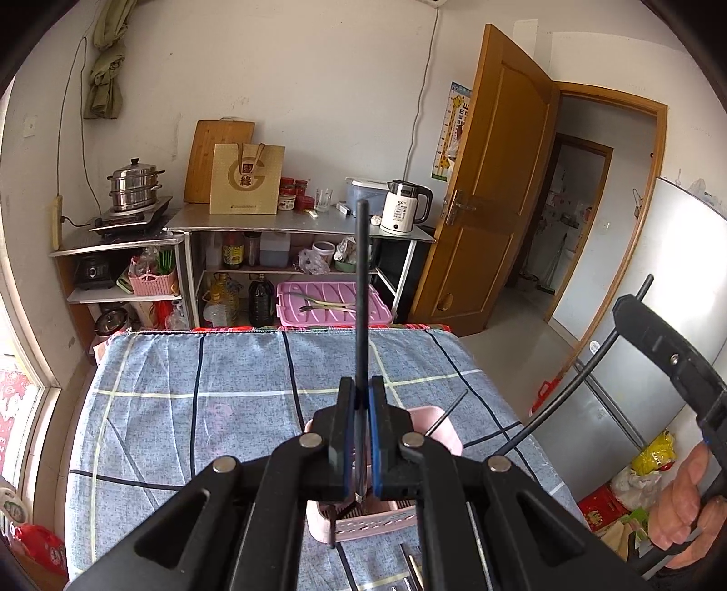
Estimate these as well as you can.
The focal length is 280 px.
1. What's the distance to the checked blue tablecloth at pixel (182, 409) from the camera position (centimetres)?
Around 33.9 centimeters.
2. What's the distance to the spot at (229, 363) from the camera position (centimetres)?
Around 44.0 centimeters.
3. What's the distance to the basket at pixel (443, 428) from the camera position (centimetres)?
Around 26.9 centimeters.
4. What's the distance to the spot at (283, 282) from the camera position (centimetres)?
Around 145.0 centimeters.
